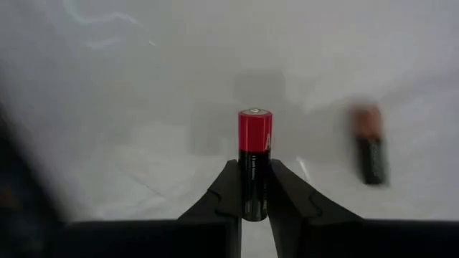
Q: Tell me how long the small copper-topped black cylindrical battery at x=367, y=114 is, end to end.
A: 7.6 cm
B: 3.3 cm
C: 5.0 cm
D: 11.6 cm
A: C
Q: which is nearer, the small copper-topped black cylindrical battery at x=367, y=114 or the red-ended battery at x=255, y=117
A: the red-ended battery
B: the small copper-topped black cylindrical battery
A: A
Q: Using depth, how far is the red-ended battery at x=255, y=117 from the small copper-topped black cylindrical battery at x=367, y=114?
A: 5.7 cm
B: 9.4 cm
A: B
